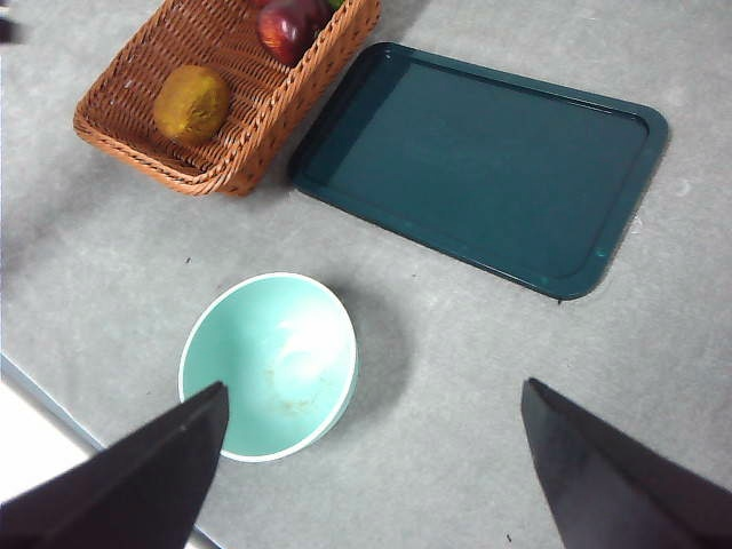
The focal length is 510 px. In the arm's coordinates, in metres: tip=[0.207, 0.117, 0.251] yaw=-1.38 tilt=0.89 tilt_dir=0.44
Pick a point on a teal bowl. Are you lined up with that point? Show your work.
Teal bowl: at (276, 337)
Where the gripper would land if lowered straight down: (481, 487)
Offset right in the image ≈ -0.142 m
Offset up in the image ≈ 0.105 m
Image right, in the arm's axes = (cos(yaw), sin(yaw)) = (cos(-1.38), sin(-1.38)) = (0.190, -0.982)
Image up, in the arm's axes = (-sin(yaw), cos(yaw)) = (0.982, 0.190)
Move = offset right * image right + offset up * image up = -0.142 * (0.190, -0.982) + 0.105 * (0.982, 0.190) = (0.076, 0.159) m
Target = tip + move = (0.207, 0.117) + (0.076, 0.159) = (0.283, 0.276) m
Distance to move = sqrt(0.076^2 + 0.159^2) = 0.176 m
Lined up (within 0.02 m)? 0.176 >= 0.02, so no
